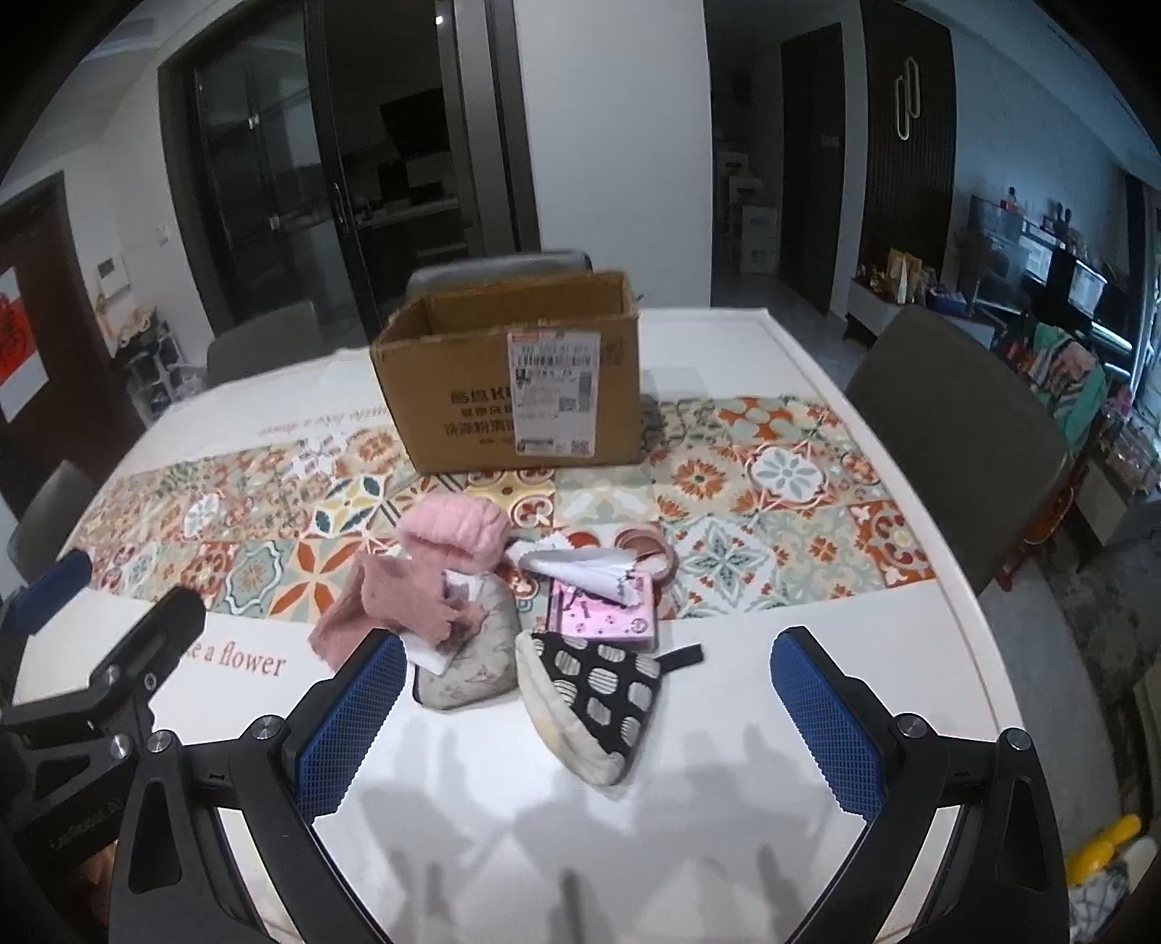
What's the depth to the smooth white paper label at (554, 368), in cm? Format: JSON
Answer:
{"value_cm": 35.4}
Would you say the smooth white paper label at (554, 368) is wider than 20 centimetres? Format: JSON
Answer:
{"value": false}
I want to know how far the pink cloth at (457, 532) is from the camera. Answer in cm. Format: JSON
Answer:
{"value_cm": 31.7}
